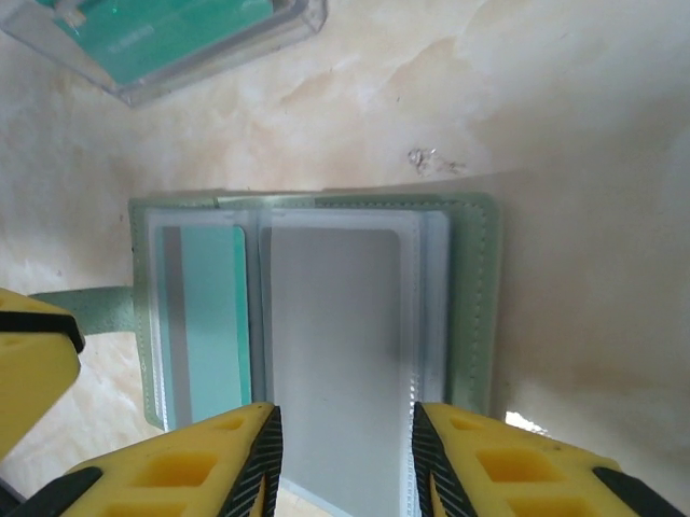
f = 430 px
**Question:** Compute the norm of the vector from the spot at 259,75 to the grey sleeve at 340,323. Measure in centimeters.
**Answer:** 8.6

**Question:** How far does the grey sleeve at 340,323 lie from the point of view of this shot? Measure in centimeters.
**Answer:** 12.6

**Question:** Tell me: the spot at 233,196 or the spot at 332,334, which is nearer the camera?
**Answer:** spot at 332,334

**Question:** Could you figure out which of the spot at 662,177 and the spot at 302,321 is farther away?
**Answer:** spot at 302,321

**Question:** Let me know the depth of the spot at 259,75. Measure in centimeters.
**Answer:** 14.1

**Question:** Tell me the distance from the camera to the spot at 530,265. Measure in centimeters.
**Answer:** 10.1

